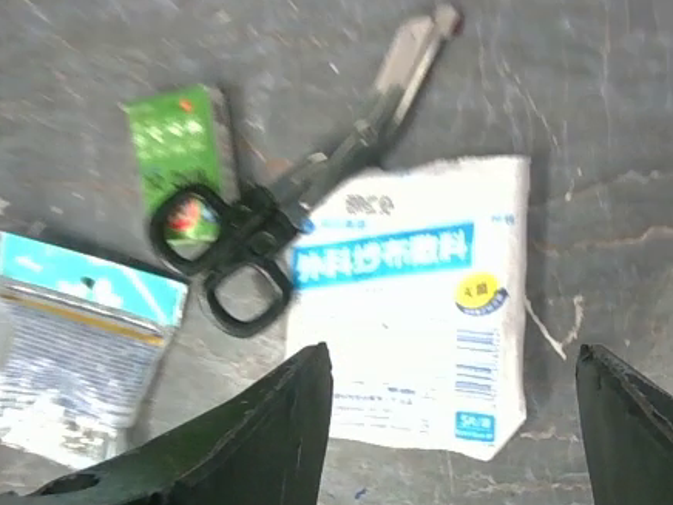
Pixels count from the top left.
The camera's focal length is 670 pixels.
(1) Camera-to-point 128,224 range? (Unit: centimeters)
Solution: About 30.4 cm.
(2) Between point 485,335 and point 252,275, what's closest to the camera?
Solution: Point 485,335.
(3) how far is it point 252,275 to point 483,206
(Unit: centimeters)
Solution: About 10.4 cm.
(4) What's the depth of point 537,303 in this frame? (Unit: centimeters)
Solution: About 24.9 cm.
